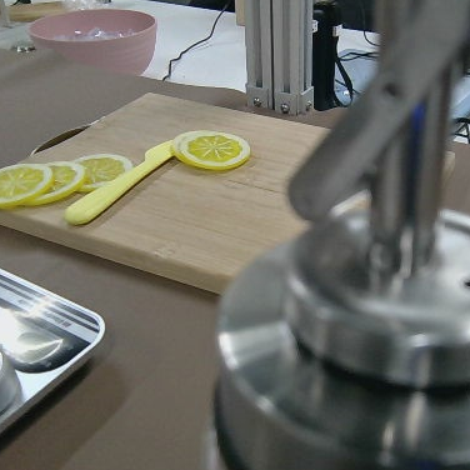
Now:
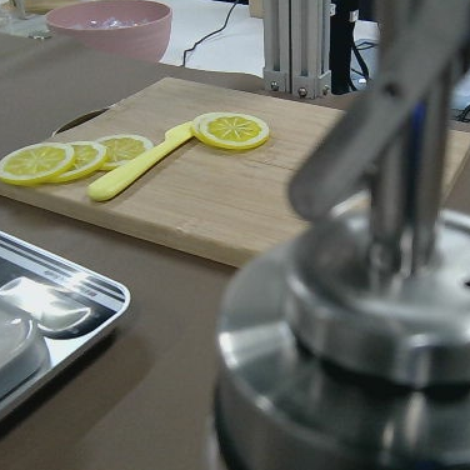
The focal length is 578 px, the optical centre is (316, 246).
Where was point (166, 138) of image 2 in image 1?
[146, 157]
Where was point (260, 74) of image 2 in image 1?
[243, 89]
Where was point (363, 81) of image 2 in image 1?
[347, 94]
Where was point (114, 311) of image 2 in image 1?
[88, 342]
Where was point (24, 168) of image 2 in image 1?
[1, 190]
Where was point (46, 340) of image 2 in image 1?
[18, 374]
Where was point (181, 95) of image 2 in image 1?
[163, 112]
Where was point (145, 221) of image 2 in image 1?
[123, 246]
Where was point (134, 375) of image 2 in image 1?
[108, 408]
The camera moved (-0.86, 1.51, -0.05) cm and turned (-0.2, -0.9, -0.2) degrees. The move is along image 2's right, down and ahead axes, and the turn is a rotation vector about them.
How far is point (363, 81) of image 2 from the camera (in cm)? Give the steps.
In image 1: (347, 94)
Lens distortion: small
Corrected for the turn = (347, 94) rotated by (0.2, 0.9, 0.2) degrees = (357, 92)
Shift in y = 92 − 81 = 11 px
Pixels from centre = 92 − 246 = -154 px
Depth = (focal length × move down − pixels from centre × move ahead) / shift = (578 × 1.51 − (-154) × (-0.05)) / 11 = (872.78 − 7.7) / 11 = 865.08 / 11 = 78.6 cm
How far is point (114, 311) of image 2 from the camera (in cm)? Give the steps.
In image 1: (88, 342)
Lens distortion: small
Corrected for the turn = (88, 342) rotated by (0.2, 0.9, 0.2) degrees = (98, 339)
Shift in y = 339 − 311 = 28 px
Pixels from centre = 339 − 246 = 93 px
Depth = (focal length × move down − pixels from centre × move ahead) / shift = (578 × 1.51 − 93 × (-0.05)) / 28 = (872.78 − (-4.65)) / 28 = 877.43 / 28 = 31.3 cm
